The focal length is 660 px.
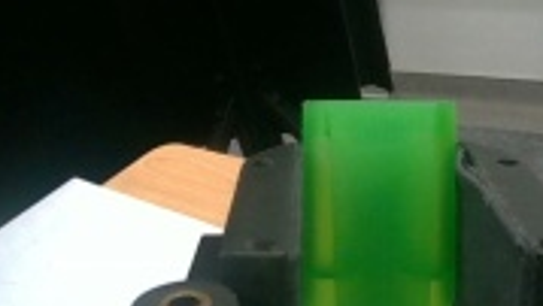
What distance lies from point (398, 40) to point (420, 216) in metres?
1.896

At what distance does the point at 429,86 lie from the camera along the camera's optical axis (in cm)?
192.7

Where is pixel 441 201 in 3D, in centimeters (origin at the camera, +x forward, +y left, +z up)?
(9.2, -2.4, -0.7)

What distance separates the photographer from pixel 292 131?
155.7 cm

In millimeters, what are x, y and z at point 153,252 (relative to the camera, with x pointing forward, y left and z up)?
(464, 81, -70)

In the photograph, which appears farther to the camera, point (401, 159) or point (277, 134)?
point (277, 134)

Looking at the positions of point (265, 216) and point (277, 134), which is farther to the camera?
point (277, 134)

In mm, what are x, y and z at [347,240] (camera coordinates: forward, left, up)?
(92, -11, -12)

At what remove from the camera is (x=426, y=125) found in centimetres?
9.2

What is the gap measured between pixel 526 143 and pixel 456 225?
63.54 inches

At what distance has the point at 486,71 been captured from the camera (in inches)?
70.15

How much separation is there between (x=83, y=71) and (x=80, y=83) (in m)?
0.026

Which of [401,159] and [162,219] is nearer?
[401,159]

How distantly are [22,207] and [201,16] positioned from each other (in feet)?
1.867

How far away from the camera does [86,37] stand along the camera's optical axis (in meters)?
1.360

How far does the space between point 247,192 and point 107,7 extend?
1370mm

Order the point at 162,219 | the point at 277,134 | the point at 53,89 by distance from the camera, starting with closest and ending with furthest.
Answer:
1. the point at 162,219
2. the point at 53,89
3. the point at 277,134

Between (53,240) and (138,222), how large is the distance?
6.8 centimetres

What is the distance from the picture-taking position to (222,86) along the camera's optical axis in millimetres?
1579

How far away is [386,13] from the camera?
189.5 cm

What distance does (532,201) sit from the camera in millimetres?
83

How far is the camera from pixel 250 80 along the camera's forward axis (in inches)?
60.27

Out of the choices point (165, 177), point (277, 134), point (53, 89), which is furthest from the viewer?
point (277, 134)
